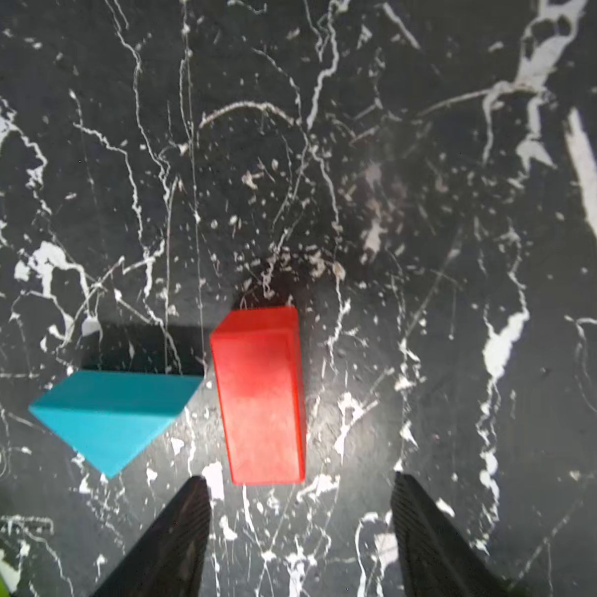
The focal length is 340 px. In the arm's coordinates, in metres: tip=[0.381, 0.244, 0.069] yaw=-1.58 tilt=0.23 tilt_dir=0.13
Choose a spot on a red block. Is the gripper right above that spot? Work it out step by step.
Red block: at (261, 397)
Spot straight below the gripper: (321, 394)
Offset right in the image ≈ -0.022 m
Offset up in the image ≈ 0.013 m
Image right, in the arm's axes = (cos(yaw), sin(yaw)) = (cos(-1.58), sin(-1.58)) = (-0.009, -1.000)
Image up, in the arm's axes = (-sin(yaw), cos(yaw)) = (1.000, -0.009)
Move = offset right · image right + offset up · image up = -0.022 · (-0.009, -1.000) + 0.013 · (1.000, -0.009) = (0.013, 0.022) m
Goal = tip + move = (0.381, 0.244) + (0.013, 0.022) = (0.394, 0.266) m
Length of the move = √(0.013² + 0.022²) = 0.026 m
Lined up (within 0.02 m)? 0.026 ≥ 0.02, so no
